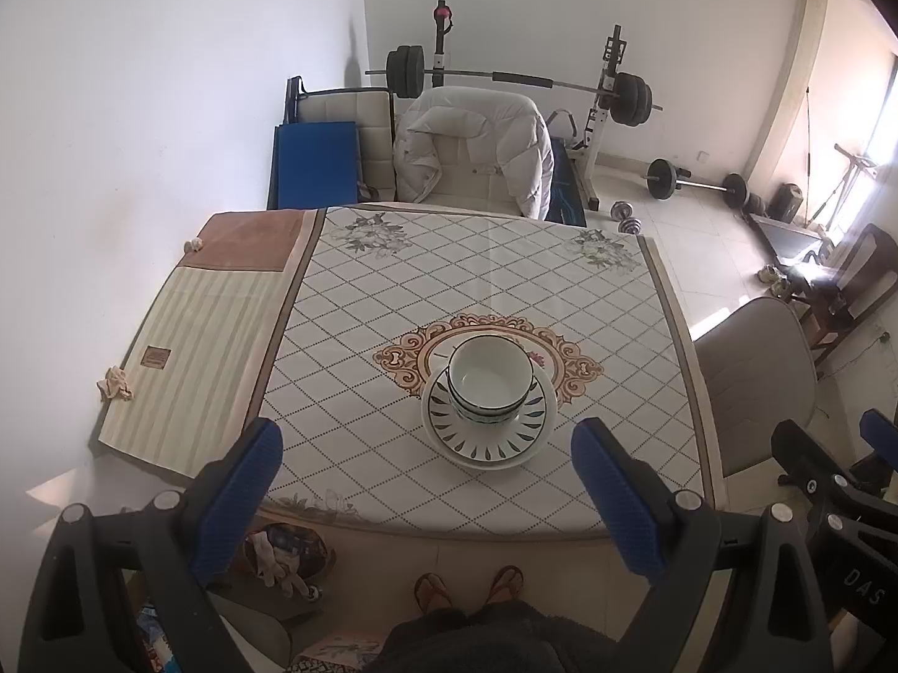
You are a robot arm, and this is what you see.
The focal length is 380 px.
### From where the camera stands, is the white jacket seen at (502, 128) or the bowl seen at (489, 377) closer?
bowl

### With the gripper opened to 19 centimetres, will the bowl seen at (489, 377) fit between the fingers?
yes

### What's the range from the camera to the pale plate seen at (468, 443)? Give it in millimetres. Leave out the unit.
545

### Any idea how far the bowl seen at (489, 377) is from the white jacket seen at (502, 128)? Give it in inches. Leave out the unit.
40.6

